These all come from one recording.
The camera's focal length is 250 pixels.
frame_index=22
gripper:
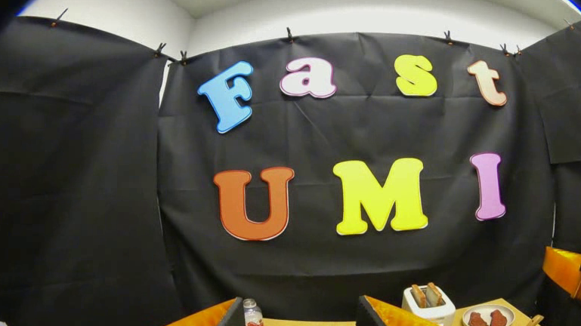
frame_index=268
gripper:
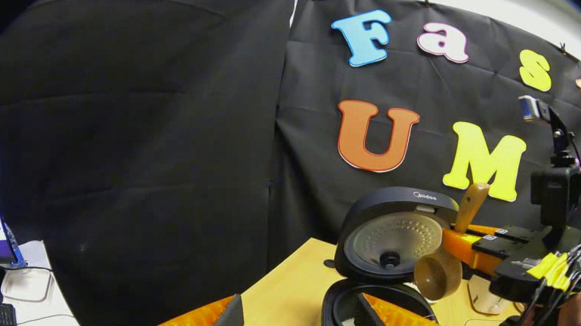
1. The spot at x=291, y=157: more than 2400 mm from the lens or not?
no
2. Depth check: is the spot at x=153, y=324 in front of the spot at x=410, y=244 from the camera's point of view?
no
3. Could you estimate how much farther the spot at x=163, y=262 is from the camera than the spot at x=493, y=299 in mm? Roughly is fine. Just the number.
353
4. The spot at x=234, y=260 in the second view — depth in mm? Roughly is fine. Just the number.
958
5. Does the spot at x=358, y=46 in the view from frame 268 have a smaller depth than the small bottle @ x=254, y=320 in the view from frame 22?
no
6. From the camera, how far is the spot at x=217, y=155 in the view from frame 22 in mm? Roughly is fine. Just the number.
935
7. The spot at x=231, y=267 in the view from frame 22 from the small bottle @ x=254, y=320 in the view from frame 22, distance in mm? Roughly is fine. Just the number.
342
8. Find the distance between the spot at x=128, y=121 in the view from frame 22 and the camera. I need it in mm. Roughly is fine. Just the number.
805
